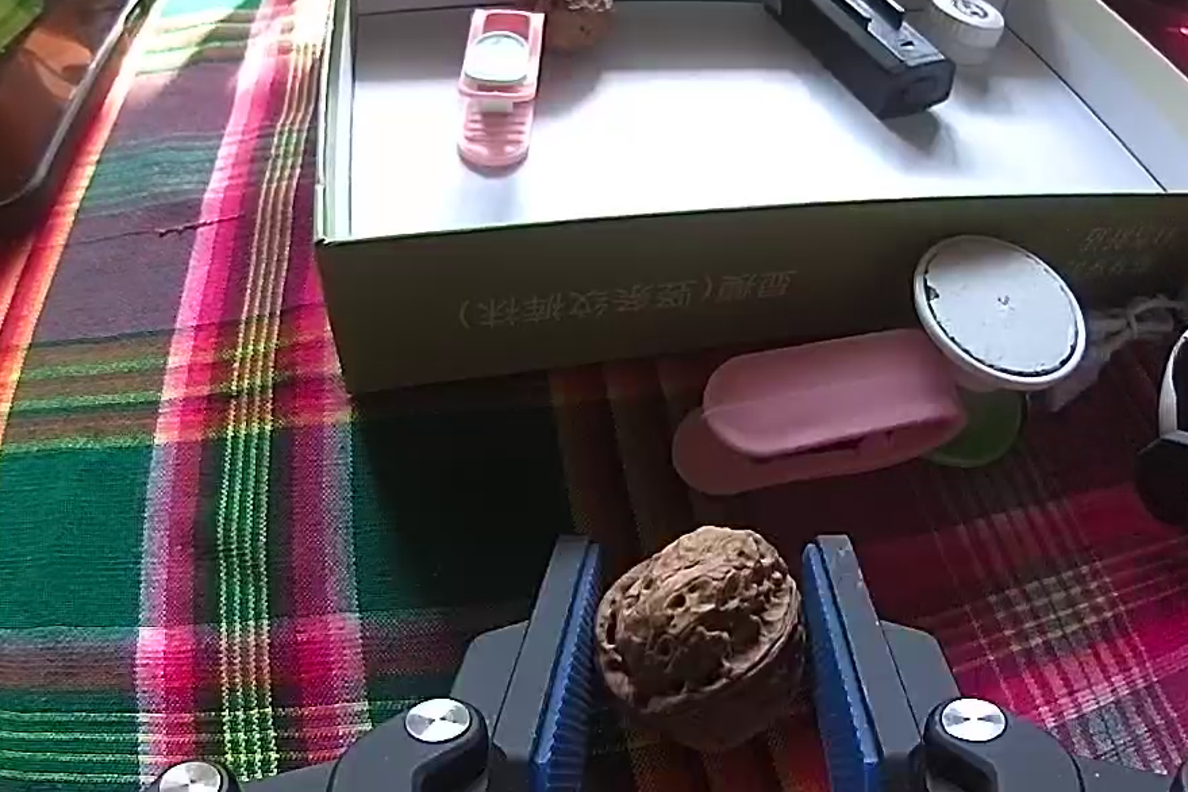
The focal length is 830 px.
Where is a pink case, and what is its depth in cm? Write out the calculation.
Pixel: (862, 403)
Endpoints: (675, 434), (955, 388)
Size in the image = √((955 − 675)² + (434 − 388)²) = 284 px
Physical size ≈ 4.7 cm
Distance from the camera = focal length × physical size ÷ size in the image = 830 × 4.7 ÷ 284 = 13.7 cm
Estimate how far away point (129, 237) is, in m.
0.155
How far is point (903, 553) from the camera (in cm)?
14.0
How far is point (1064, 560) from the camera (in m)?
0.143
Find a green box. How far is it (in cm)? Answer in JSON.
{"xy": [480, 269], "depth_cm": 12.4}
